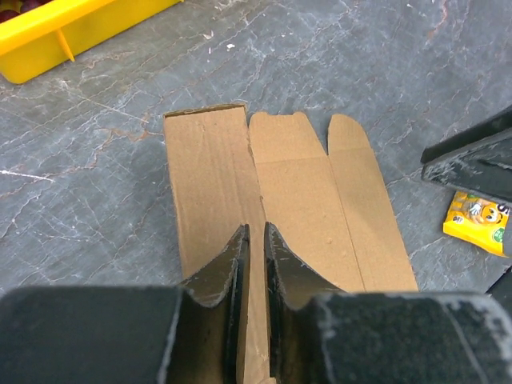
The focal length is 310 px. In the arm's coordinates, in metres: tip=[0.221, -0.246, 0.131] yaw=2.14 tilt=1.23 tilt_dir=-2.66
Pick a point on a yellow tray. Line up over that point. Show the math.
Yellow tray: at (45, 36)
Spot straight below the gripper: (224, 265)
Error right in the picture ~ -0.148 m
Error up in the picture ~ 0.161 m
Picture right, in the arm's axes = (cos(yaw), sin(yaw)) = (cos(2.14), sin(2.14)) = (-0.539, 0.842)
Picture up, in the arm's axes = (-sin(yaw), cos(yaw)) = (-0.842, -0.539)
Move = error right * picture right + error up * picture up = -0.148 * (-0.539, 0.842) + 0.161 * (-0.842, -0.539) = (-0.056, -0.211) m
New position = tip + move = (0.221, -0.246) + (-0.056, -0.211) = (0.165, -0.457) m
Length of the move = sqrt((-0.056)**2 + (-0.211)**2) = 0.218 m
Already lined up (within 0.02 m)? 0.218 >= 0.02, so no
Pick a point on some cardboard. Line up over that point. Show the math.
Cardboard: at (328, 203)
Spot straight below the gripper: (224, 265)
Error right in the picture ~ 0.096 m
Error up in the picture ~ 0.059 m
Picture right, in the arm's axes = (cos(yaw), sin(yaw)) = (cos(2.14), sin(2.14)) = (-0.539, 0.842)
Picture up, in the arm's axes = (-sin(yaw), cos(yaw)) = (-0.842, -0.539)
Move = error right * picture right + error up * picture up = 0.096 * (-0.539, 0.842) + 0.059 * (-0.842, -0.539) = (-0.101, 0.049) m
New position = tip + move = (0.221, -0.246) + (-0.101, 0.049) = (0.120, -0.197) m
Length of the move = sqrt((-0.101)**2 + 0.049**2) = 0.112 m
Already lined up (within 0.02 m)? 0.112 >= 0.02, so no
